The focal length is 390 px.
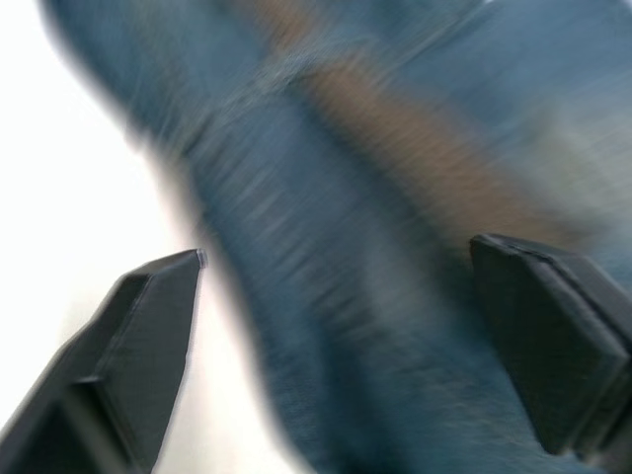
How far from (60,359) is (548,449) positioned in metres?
0.090

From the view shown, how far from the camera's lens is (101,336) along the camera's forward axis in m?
0.066

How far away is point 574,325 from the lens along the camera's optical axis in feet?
0.200

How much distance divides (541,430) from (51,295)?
8.57 inches

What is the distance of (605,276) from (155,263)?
0.090 meters

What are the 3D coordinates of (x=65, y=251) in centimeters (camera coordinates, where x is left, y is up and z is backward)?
(13.4, -1.0, -20.7)

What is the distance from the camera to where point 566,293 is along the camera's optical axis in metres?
0.065

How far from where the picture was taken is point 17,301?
19.4cm

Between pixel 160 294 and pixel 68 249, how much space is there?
165 mm

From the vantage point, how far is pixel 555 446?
0.068 m

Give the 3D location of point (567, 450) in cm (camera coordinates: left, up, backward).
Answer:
(-4.5, -3.8, -6.6)

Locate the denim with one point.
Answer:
(326, 326)

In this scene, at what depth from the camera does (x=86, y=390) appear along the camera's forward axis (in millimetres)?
58

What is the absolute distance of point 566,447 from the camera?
66 millimetres

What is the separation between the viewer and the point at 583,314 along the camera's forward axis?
61 mm
